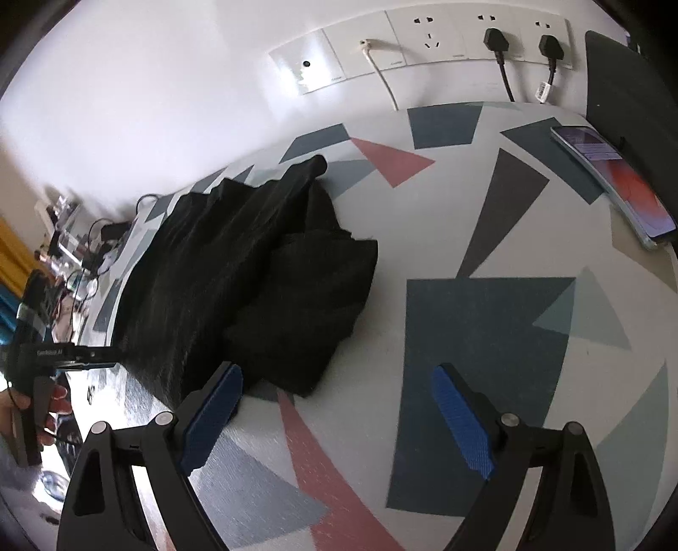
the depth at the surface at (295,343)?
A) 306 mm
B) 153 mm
B
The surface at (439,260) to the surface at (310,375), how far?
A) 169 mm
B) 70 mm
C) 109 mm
C
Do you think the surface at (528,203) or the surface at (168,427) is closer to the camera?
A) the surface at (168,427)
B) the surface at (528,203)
A
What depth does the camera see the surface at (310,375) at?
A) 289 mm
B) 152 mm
B
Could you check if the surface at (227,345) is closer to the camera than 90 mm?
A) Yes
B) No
B
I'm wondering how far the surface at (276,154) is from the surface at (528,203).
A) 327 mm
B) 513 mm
A
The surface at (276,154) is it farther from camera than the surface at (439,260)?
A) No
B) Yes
B
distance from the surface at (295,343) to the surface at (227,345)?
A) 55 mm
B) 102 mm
A
